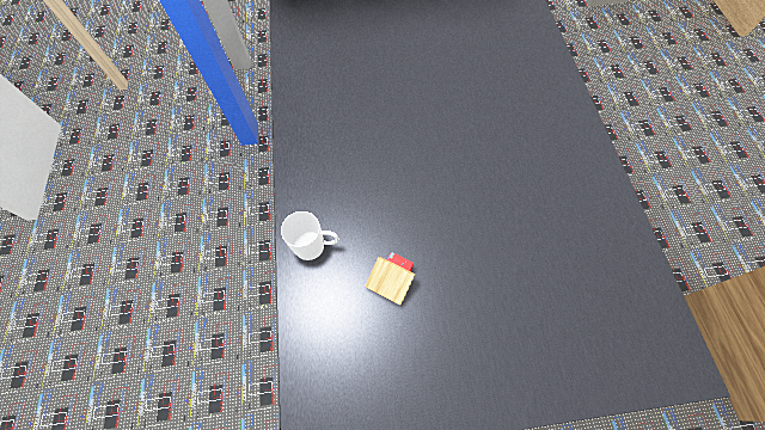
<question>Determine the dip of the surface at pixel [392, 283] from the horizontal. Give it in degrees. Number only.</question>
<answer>29</answer>
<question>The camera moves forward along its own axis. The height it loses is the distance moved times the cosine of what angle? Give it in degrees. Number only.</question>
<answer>25</answer>
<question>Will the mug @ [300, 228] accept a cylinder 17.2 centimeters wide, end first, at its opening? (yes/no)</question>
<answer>No.</answer>
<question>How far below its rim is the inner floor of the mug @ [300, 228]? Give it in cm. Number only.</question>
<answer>11.6</answer>
